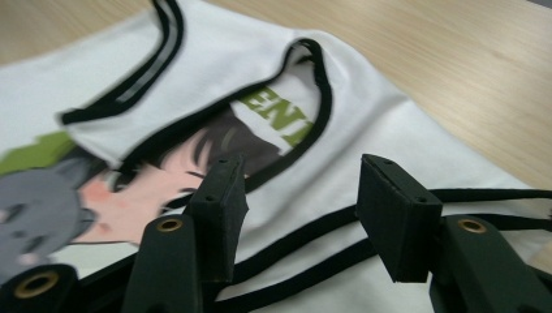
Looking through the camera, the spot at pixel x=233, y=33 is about 23.8 centimetres away.
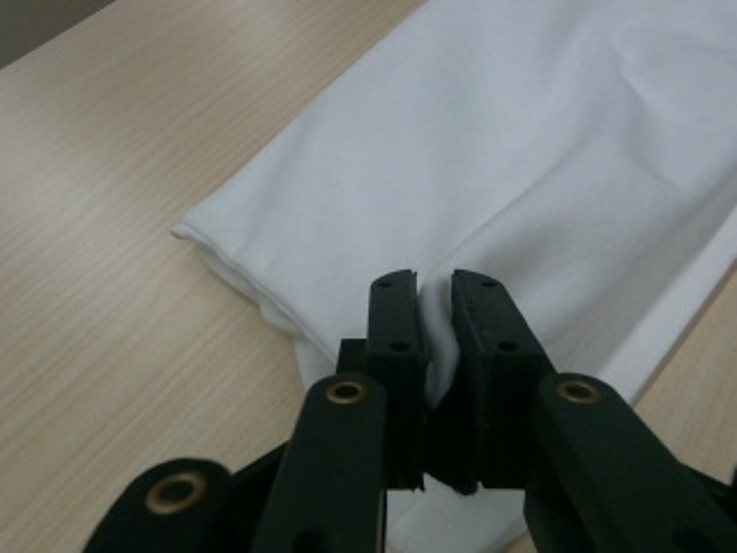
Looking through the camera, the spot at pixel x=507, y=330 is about 8.1 centimetres away.
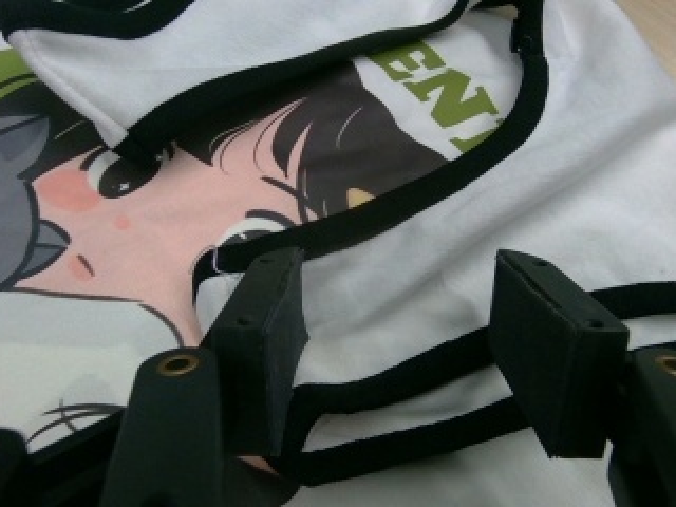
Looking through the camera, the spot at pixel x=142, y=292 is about 11.0 centimetres away.
